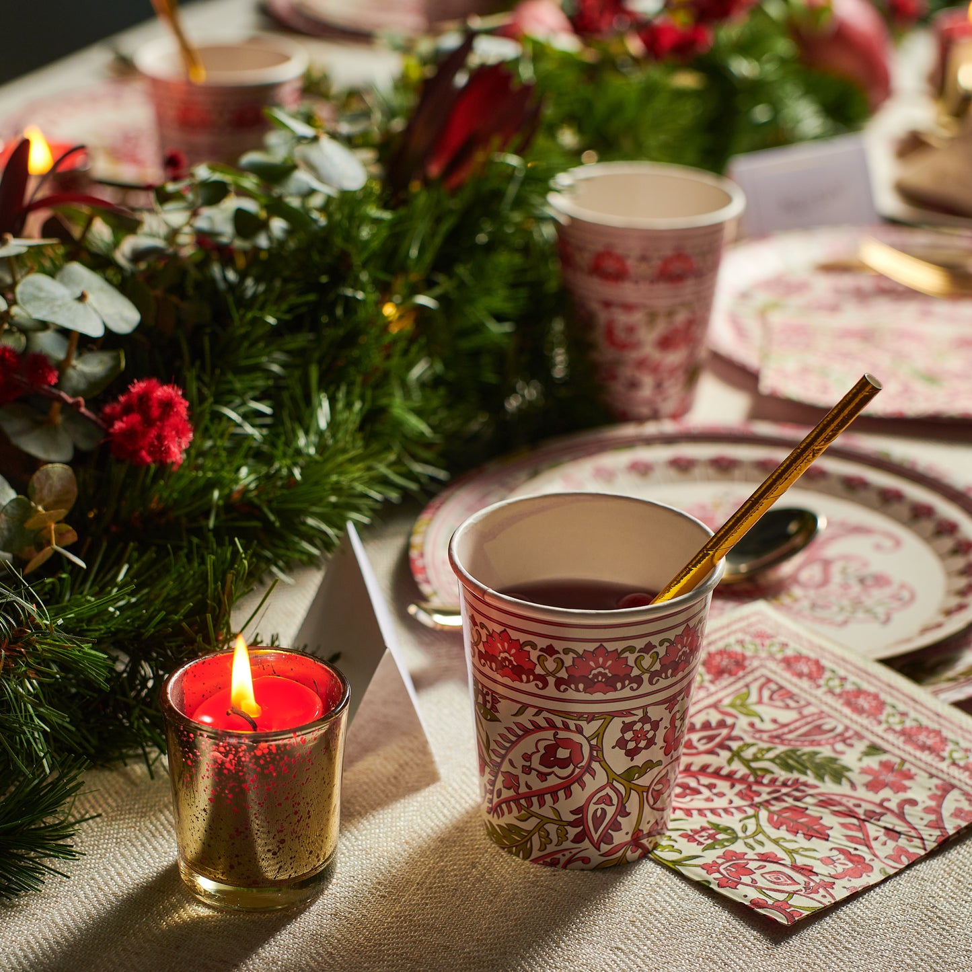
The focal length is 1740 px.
longest side of the red votive candle located at (255,775): 75 mm
required jaw opening for the red votive candle located at (255,775): 49 mm
the gold striped straw located at (772,489) real width: 7 mm
